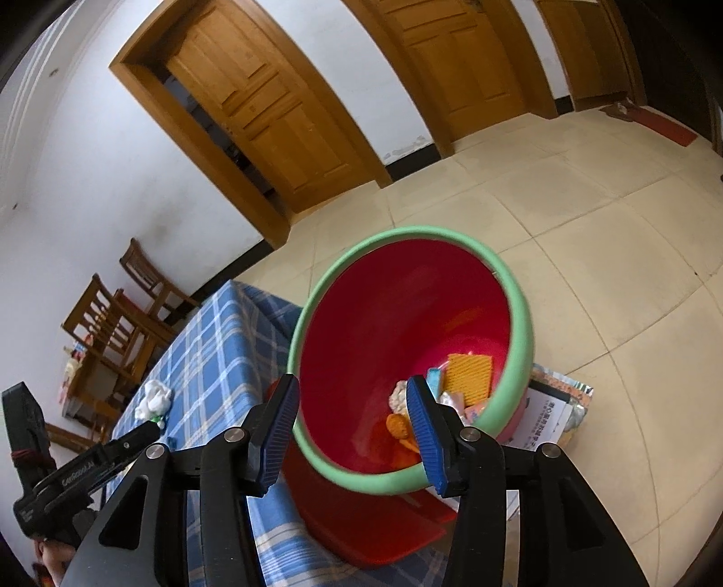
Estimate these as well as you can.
I'm trying to figure out if the orange wrapper at 468,375 or point 575,174 is closer to the camera. Which?
(A) point 575,174
(B) the orange wrapper at 468,375

B

Say the depth of the bin at 520,316.
(A) 0.094 m
(B) 0.275 m
(C) 0.055 m
(D) 0.161 m

D

how much deeper in the frame is point 187,100 than point 309,349
(A) 1.791 m
(B) 0.702 m
(C) 2.859 m
(D) 1.121 m

D

How far is point 425,354 from me, looking through this camera?
(A) 0.433 m
(B) 0.834 m
(C) 0.225 m
(D) 0.117 m

A

how far is it point 425,354 to the orange wrapper at 468,375
(A) 0.077 m
(B) 0.040 m

A

closest to cam between point 359,191 and point 293,87?
(A) point 359,191
(B) point 293,87

B

How far is point 309,349 located from the bin at 520,316?
(A) 0.226 m
(B) 0.407 m

A

For the log: distance between point 575,174 and point 187,100?
(A) 5.226 m
(B) 2.610 m

B

